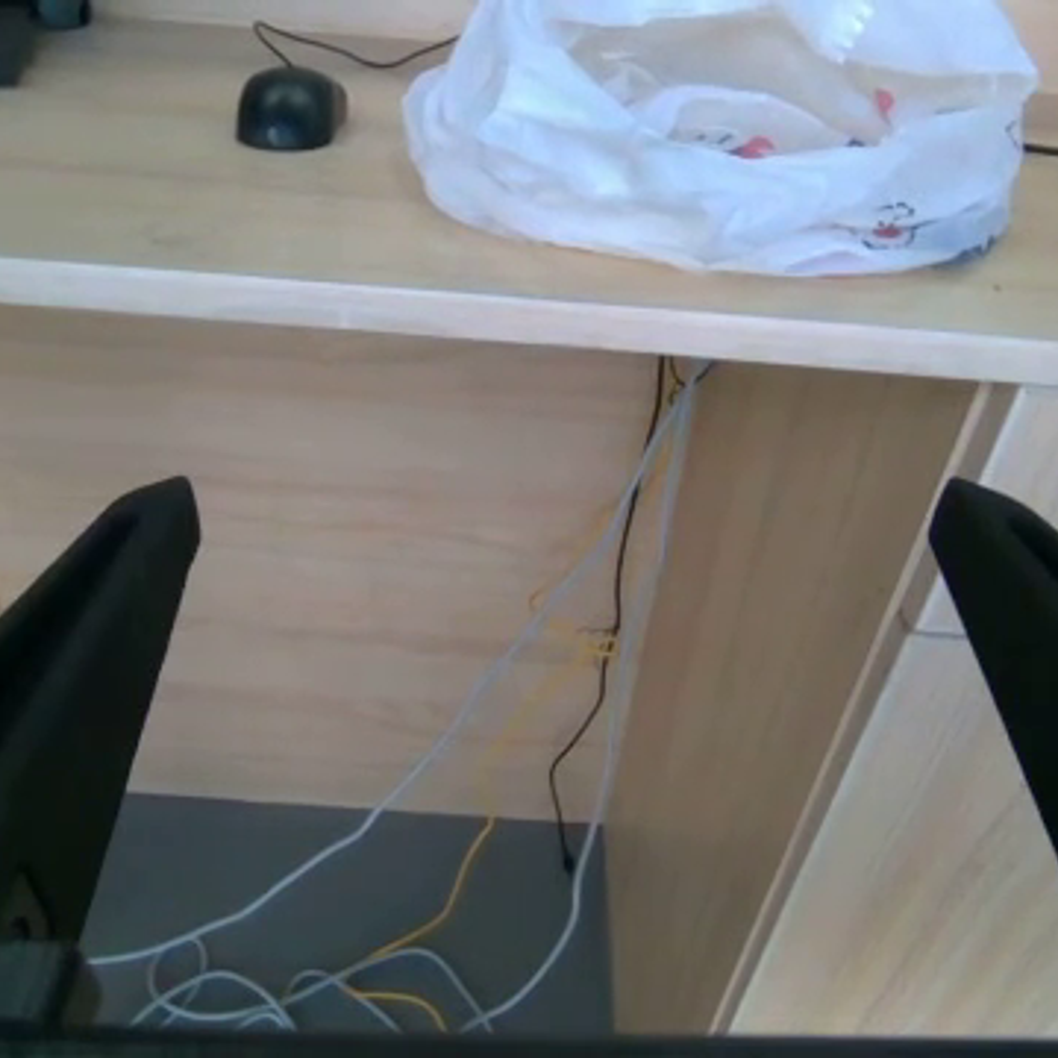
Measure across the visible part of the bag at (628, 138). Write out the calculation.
Physical size ≈ 30.2 cm
Edges: (409, 138), (1018, 138)
Size in pixels = 1018 − 409 = 609 px
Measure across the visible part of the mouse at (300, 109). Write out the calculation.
Physical size ≈ 5.7 cm
Edges: (239, 103), (344, 114)
Size in pixels = √((344 − 239)² + (114 − 103)²) = 106 px
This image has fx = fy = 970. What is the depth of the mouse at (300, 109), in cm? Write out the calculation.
Depth = focal length × physical size / size in pixels = 970 × 5.7 / 106 = 52.2 cm
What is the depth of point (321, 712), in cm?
123.9
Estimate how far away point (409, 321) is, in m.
0.371
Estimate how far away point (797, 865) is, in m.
0.600
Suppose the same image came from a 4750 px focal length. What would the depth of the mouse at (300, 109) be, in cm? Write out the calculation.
Depth = focal length × physical size / size in pixels = 4750 × 5.7 / 106 = 255.4 cm
